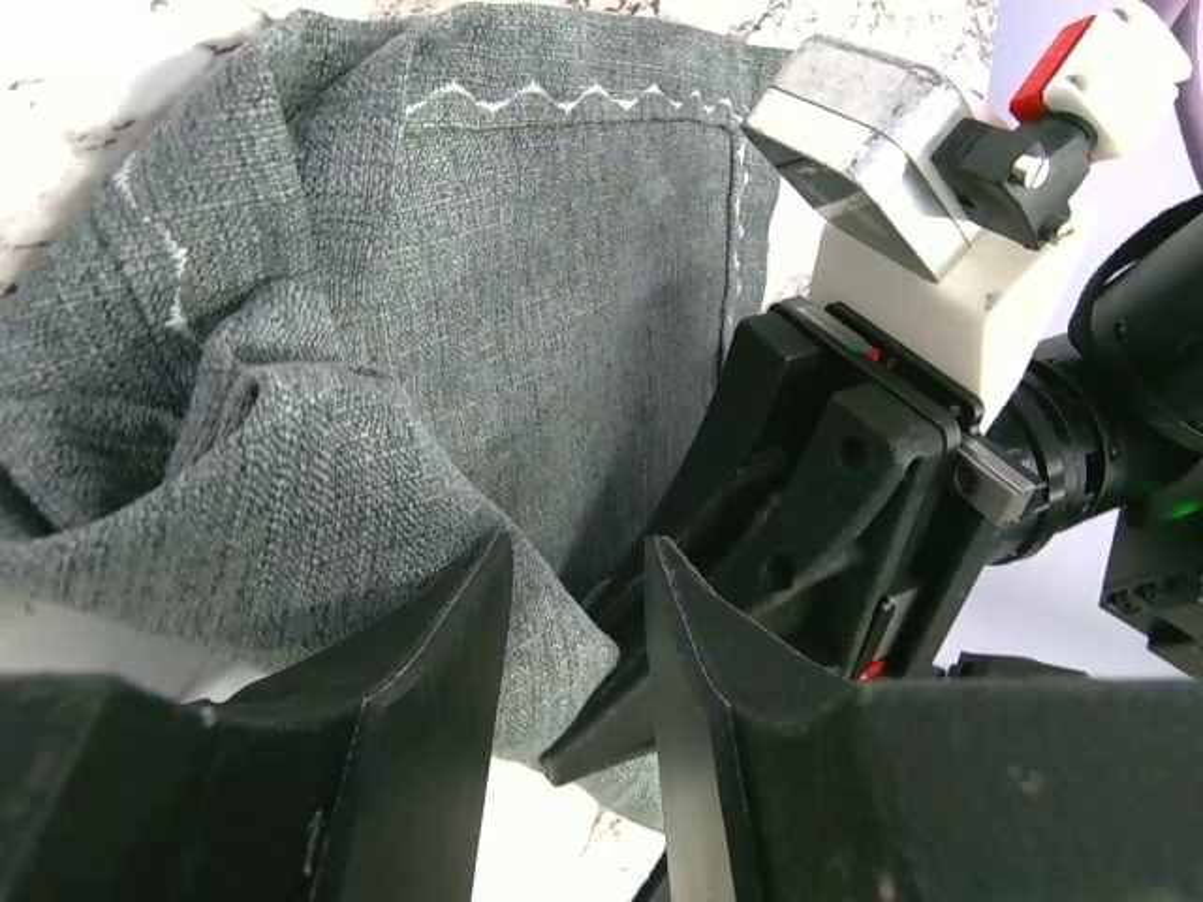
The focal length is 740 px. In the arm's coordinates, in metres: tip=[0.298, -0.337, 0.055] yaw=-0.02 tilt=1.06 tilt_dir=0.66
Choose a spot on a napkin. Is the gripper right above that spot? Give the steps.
Napkin: at (470, 284)
Where the gripper would land: (535, 540)
Offset right in the picture ~ 0.010 m, after correcting for the viewing angle (in raw pixels, the point is left of the landing spot)
Offset up in the picture ~ 0.051 m
Picture right, in the arm's axes = (cos(yaw), sin(yaw)) = (cos(-0.02), sin(-0.02)) = (1.000, -0.020)
Picture up, in the arm's axes = (-sin(yaw), cos(yaw)) = (0.020, 1.000)
Move = offset right * picture right + offset up * picture up = 0.010 * (1.000, -0.020) + 0.051 * (0.020, 1.000) = (0.011, 0.051) m
Goal = tip + move = (0.298, -0.337) + (0.011, 0.051) = (0.309, -0.286) m
Length of the move = sqrt(0.011**2 + 0.051**2) = 0.052 m
Lined up (within 0.02 m)? 0.052 >= 0.02, so no
